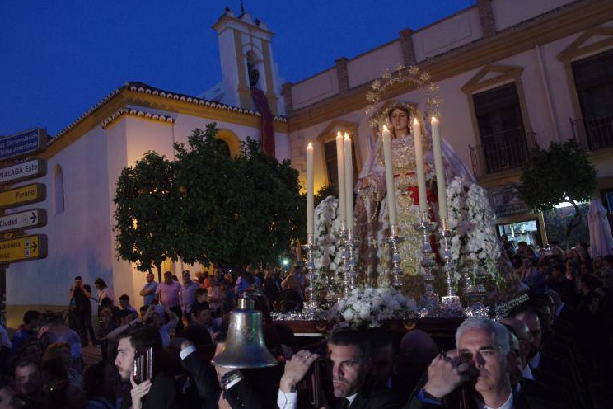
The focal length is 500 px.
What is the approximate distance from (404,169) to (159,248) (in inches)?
230

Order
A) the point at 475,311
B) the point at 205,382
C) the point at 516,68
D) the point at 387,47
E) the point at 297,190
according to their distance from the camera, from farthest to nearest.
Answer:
the point at 387,47, the point at 516,68, the point at 297,190, the point at 475,311, the point at 205,382

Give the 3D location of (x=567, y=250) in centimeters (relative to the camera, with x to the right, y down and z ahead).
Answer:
(617, 108, 1165)

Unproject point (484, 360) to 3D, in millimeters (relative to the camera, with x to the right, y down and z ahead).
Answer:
(604, 528, 1671)

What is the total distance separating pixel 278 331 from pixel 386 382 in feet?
2.82

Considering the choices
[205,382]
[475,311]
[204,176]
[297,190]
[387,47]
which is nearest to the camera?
[205,382]

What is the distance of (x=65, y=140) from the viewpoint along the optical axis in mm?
16025

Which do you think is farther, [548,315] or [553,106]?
[553,106]

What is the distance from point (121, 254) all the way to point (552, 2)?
12724mm

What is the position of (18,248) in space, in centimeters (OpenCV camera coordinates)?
(-357, 55, 621)

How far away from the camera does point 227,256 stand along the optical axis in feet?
28.9

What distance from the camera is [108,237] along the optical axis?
1346 cm

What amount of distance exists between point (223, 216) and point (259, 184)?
1.17 metres

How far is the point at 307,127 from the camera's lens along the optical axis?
58.9 feet

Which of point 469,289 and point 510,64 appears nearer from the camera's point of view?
point 469,289

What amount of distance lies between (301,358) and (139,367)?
2.98 ft

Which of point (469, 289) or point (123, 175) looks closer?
point (469, 289)

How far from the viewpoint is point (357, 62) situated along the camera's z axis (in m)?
17.1

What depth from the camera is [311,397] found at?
74.7 inches

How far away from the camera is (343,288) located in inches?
159

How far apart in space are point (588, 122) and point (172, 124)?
1148 centimetres

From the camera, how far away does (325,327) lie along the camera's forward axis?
10.6ft

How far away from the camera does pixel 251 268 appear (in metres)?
9.51
